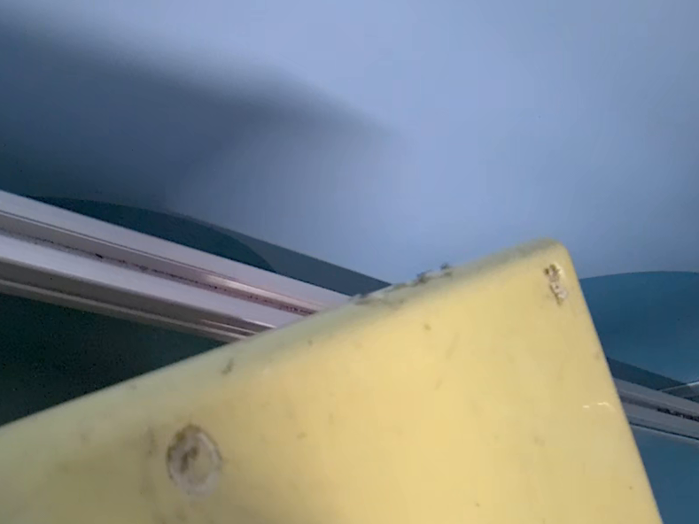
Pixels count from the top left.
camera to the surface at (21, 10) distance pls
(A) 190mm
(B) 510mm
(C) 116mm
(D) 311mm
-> (A) 190mm
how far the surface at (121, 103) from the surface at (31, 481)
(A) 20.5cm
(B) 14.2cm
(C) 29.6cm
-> (A) 20.5cm
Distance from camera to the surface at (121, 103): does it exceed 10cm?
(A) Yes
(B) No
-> (A) Yes
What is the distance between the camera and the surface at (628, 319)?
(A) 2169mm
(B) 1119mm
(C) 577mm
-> (C) 577mm
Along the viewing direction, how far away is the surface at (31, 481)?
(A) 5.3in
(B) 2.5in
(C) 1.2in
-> (B) 2.5in
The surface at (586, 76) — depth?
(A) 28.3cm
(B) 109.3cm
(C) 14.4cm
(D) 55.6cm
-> (A) 28.3cm
